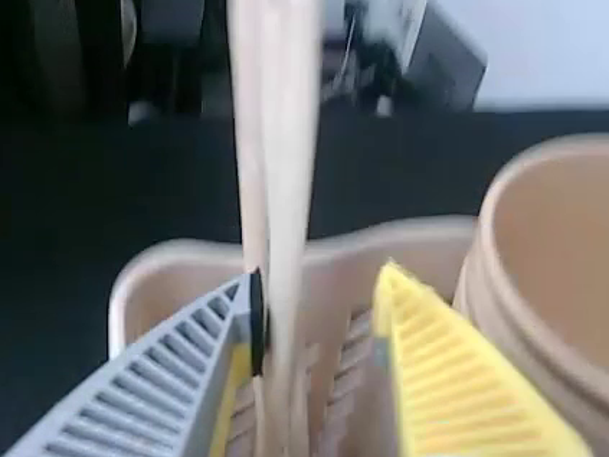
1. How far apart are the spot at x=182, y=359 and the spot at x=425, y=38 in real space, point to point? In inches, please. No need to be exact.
51 inches.
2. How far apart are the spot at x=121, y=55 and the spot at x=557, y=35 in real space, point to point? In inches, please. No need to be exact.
27 inches.
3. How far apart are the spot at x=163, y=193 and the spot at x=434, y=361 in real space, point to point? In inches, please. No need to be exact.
12 inches.
